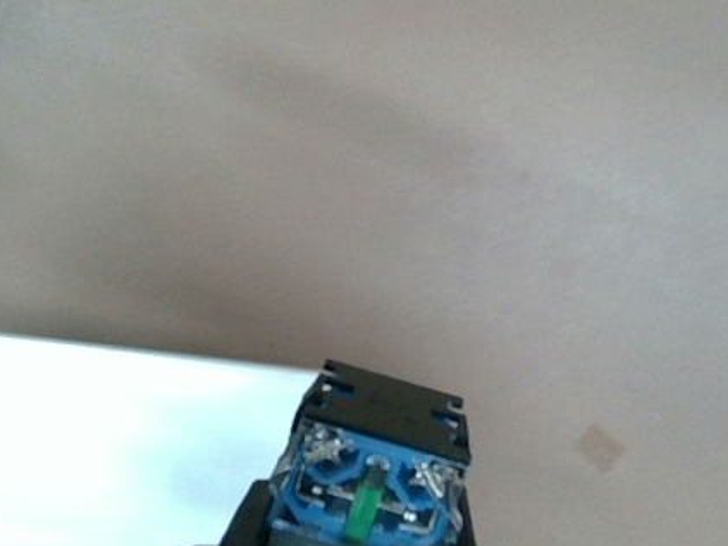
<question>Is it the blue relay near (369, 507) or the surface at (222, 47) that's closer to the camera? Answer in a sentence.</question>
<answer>The blue relay near (369, 507) sits closer.</answer>
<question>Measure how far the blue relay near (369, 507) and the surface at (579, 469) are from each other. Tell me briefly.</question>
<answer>Approximately 0.384 m.</answer>
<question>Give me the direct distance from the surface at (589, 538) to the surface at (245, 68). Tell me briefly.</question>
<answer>Estimated: 0.423 m.</answer>
